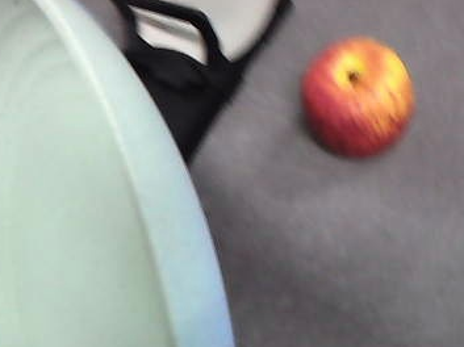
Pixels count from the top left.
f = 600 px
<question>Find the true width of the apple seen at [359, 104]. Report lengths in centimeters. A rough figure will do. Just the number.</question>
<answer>7</answer>
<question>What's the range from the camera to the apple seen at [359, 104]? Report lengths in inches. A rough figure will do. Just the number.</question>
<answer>15</answer>
